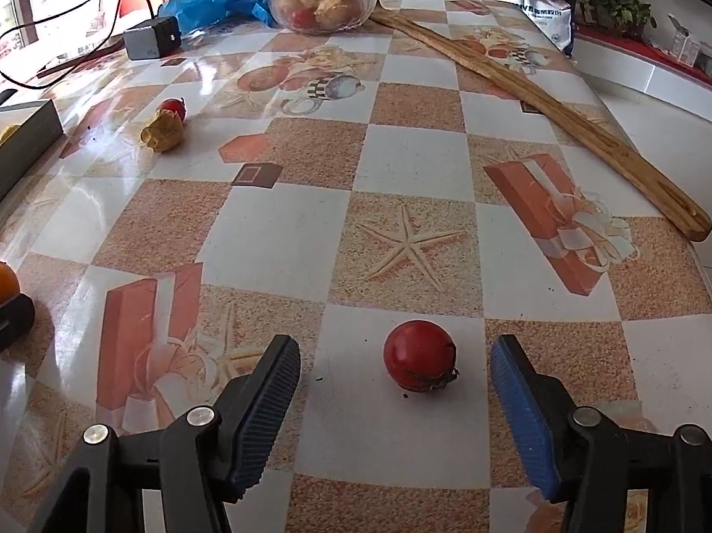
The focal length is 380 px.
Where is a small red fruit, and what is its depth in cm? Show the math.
Position in the image: (420, 351)
Endpoints: (383, 357), (455, 353)
Apparent span = √((455 - 383)² + (357 - 353)²) = 72 px
Real span ≈ 2.2 cm
Distance from the camera = focal length · real span / apparent span = 380 · 2.2 / 72 = 11.6 cm
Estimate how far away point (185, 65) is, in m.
0.30
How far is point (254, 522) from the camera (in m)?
0.09
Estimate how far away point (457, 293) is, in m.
0.15
